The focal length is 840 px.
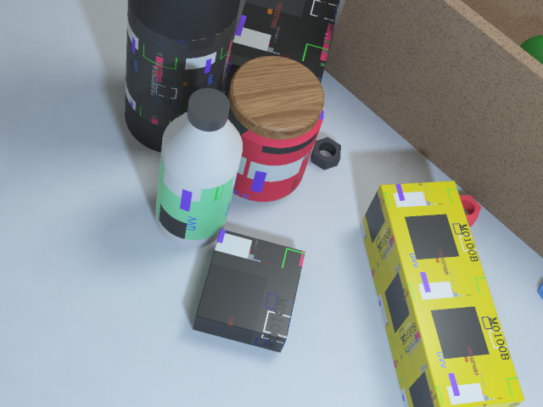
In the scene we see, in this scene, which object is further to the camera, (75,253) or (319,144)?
(319,144)

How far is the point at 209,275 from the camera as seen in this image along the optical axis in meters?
0.686

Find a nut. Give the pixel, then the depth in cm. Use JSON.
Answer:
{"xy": [326, 147], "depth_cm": 80.1}

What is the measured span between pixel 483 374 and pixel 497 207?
0.205 metres

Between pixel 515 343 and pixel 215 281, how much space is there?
26.9cm

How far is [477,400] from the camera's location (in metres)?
0.622

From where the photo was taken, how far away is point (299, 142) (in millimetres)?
690

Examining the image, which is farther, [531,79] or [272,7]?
[272,7]

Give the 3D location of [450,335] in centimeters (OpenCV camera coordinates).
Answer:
(13.7, 10.1, 64.6)

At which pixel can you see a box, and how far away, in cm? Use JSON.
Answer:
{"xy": [249, 291], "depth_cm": 68.5}

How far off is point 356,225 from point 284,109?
0.146 metres

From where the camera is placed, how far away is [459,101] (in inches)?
29.34

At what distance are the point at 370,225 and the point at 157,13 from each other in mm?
261

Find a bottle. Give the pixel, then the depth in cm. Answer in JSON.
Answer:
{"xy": [198, 171], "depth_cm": 63.0}

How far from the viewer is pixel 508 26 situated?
93.2cm

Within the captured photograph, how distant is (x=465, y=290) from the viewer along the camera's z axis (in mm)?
669

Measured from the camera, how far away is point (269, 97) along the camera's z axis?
686 millimetres

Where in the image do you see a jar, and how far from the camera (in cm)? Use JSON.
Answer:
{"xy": [274, 125], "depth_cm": 67.2}

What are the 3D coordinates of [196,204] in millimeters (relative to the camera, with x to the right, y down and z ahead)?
(-59, 1, 666)

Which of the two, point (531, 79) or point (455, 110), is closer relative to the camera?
point (531, 79)

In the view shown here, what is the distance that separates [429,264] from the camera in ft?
2.218
